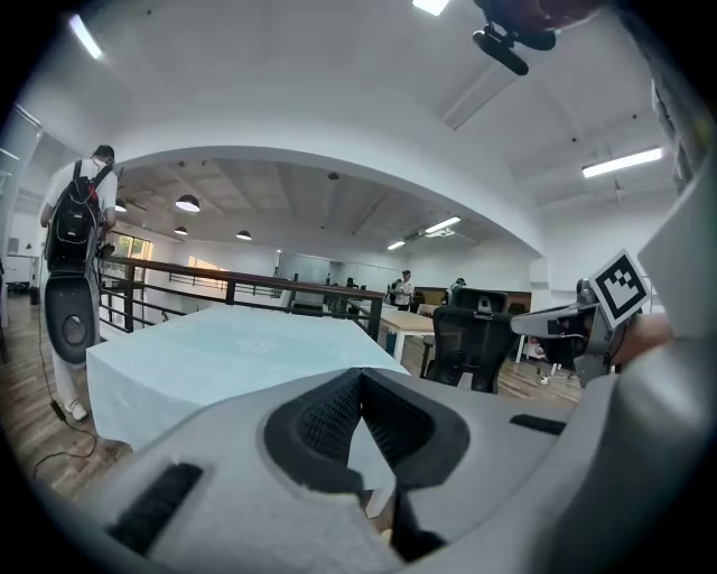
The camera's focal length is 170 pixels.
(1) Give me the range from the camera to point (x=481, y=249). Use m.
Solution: Maybe 4.059 m.
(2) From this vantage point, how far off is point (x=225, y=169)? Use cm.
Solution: 310.9 cm.
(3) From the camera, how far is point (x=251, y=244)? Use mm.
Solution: Estimated at 5382 mm.
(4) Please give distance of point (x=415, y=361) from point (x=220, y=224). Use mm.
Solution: 7416 mm or so.
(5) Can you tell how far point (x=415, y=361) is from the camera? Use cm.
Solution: 245.6 cm, roughly.
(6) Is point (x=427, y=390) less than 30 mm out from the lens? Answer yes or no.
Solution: no
